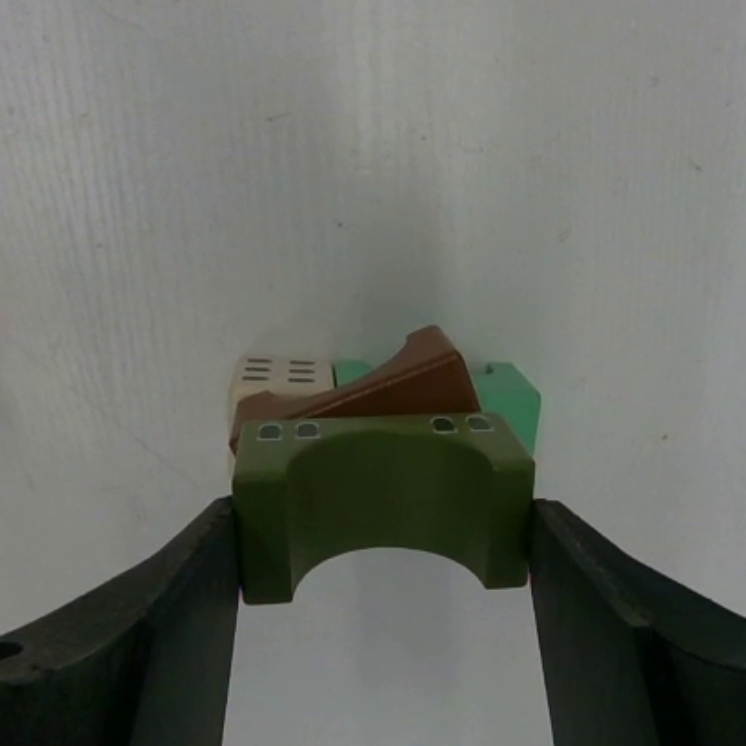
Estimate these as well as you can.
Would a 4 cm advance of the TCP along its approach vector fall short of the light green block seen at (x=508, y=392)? Yes.
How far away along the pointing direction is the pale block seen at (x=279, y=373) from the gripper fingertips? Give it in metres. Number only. 0.058
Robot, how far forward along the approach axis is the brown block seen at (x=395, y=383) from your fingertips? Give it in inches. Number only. 1.2
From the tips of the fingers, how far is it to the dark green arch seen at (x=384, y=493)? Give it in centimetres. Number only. 0.6
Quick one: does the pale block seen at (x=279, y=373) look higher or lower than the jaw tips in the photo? Higher.
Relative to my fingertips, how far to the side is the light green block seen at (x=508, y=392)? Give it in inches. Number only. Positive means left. -1.3
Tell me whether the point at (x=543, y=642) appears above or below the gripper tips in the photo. Below.
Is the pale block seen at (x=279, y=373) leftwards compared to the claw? Yes.
